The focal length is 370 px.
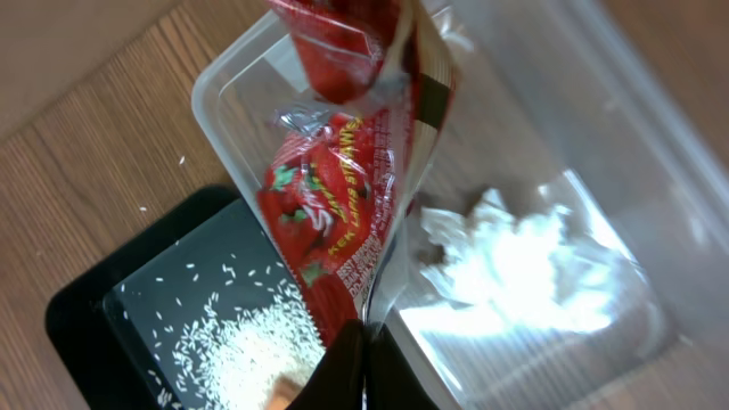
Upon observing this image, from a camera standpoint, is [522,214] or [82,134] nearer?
[522,214]

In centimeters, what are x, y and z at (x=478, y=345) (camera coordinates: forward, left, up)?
(27.1, -8.3, -10.3)

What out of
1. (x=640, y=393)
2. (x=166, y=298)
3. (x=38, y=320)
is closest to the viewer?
(x=640, y=393)

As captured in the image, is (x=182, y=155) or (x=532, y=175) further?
(x=182, y=155)

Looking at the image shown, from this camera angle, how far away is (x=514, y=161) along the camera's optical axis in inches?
10.42

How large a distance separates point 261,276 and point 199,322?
66 millimetres

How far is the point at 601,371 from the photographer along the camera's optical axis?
0.260m

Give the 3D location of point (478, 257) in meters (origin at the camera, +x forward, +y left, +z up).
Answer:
(0.224, -0.069, -0.032)

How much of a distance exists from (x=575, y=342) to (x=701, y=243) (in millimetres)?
107

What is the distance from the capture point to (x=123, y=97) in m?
0.307

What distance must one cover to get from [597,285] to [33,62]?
459 mm

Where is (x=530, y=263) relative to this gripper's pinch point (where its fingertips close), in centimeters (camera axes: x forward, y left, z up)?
(12.4, -9.8, -0.1)

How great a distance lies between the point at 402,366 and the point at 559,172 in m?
0.237

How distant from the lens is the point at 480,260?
22.4 cm

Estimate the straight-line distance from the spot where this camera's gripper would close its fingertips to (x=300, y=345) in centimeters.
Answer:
21.1

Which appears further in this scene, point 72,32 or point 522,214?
point 72,32

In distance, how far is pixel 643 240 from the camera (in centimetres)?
25.3

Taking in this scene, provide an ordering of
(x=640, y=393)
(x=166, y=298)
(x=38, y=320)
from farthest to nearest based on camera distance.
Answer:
(x=38, y=320), (x=166, y=298), (x=640, y=393)

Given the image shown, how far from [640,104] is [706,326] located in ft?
0.519

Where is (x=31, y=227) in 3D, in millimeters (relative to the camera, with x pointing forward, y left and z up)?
(322, 294, -19)

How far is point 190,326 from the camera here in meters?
0.299

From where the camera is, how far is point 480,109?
267 mm

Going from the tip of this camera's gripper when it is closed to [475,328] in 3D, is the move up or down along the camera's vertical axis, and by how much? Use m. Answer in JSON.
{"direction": "down", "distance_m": 0.056}

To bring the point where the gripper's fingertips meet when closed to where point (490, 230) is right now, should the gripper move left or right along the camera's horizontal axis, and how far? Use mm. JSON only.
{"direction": "right", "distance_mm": 77}

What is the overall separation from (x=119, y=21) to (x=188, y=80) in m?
0.081

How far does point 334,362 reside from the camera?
6.9cm

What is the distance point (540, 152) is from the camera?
10.31 inches
